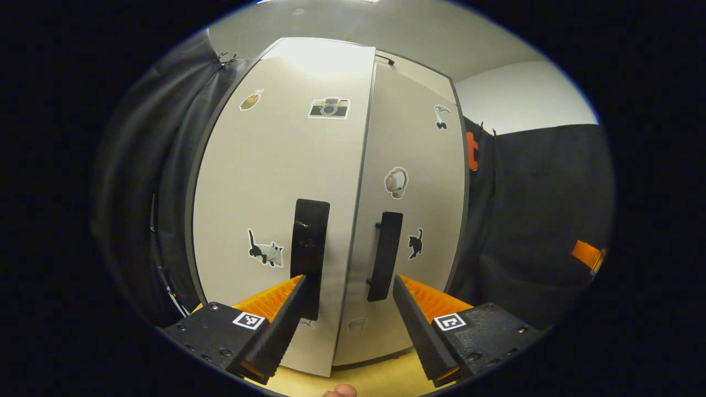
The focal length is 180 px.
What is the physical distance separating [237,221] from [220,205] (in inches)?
1.38

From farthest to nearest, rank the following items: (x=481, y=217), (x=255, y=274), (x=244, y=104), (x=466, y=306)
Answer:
(x=481, y=217) → (x=244, y=104) → (x=255, y=274) → (x=466, y=306)

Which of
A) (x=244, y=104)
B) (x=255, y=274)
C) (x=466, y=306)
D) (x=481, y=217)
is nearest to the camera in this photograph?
(x=466, y=306)

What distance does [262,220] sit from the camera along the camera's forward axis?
0.163m

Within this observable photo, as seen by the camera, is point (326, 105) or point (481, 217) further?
point (481, 217)

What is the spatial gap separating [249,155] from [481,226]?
92.4 centimetres

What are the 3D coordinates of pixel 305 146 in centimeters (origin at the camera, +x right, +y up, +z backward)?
(-4.8, 6.4, -17.0)

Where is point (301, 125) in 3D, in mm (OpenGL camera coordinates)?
(-55, 94, -173)

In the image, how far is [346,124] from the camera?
0.172m

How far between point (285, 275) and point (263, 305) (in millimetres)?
74

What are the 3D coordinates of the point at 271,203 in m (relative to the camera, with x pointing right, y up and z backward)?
(-0.082, -0.002, -0.165)

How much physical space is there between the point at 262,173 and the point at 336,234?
0.105 meters

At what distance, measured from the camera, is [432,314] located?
78mm

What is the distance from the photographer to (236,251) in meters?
0.160

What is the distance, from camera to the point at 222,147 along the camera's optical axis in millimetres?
174

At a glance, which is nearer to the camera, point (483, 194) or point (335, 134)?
point (335, 134)

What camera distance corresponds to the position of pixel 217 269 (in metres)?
0.157

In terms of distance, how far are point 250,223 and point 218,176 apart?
0.276 ft

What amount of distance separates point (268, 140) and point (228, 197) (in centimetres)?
8.7

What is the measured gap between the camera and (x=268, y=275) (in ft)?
0.517

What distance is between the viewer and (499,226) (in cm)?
69.4

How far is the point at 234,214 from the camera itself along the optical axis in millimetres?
165

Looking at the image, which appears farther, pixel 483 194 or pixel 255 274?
pixel 483 194
